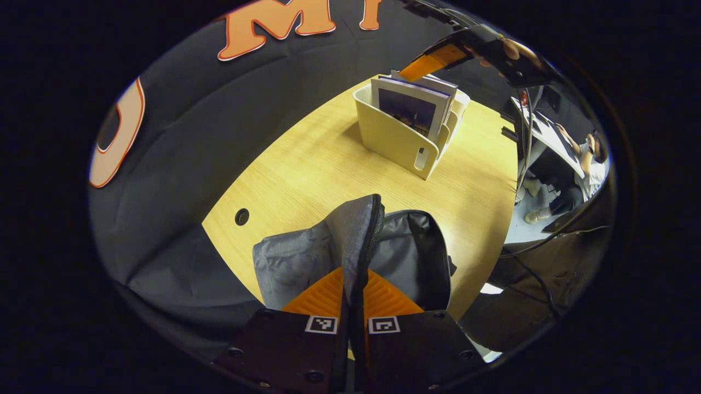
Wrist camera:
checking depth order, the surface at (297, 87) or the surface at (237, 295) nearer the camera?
Going with the surface at (297, 87).

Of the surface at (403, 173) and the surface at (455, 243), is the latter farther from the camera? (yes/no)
no

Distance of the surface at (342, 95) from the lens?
Looks like 62.4 cm.

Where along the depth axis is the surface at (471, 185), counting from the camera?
It's 39.6 cm away.

